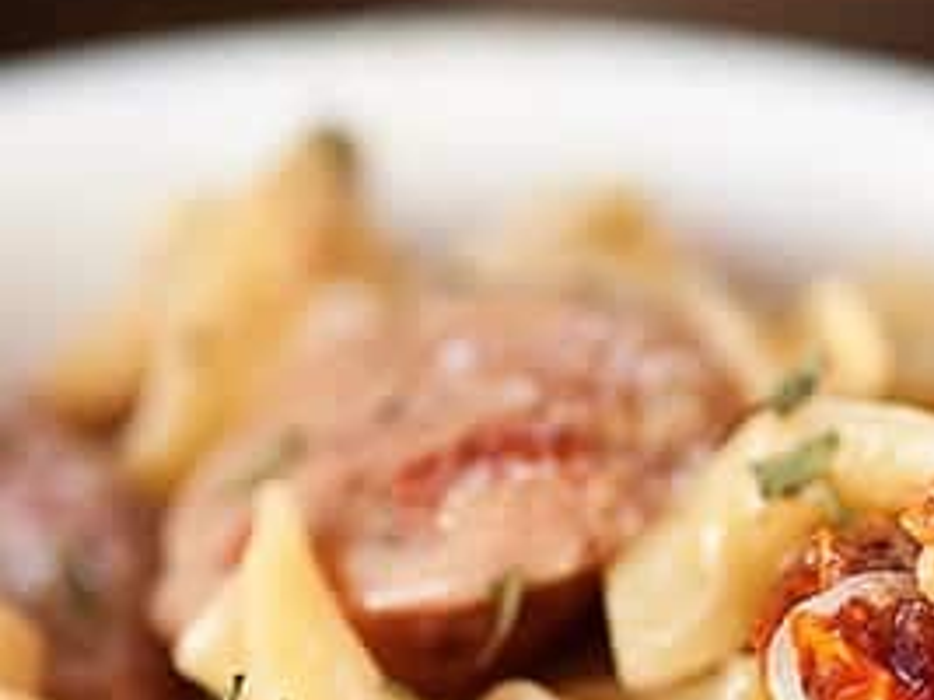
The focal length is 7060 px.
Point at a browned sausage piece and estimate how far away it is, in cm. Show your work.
Position in the image: (460, 470)
Opposite edges: (166, 568), (725, 379)
Size in the image = √((725 - 166)² + (568 - 379)²) = 590 px
Real size ≈ 3.5 cm
Distance = focal length · real size / size in the image = 7060 · 3.5 / 590 = 41.9 cm
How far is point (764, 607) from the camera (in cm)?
40.4
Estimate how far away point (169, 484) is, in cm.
44.2
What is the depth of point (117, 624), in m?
0.427
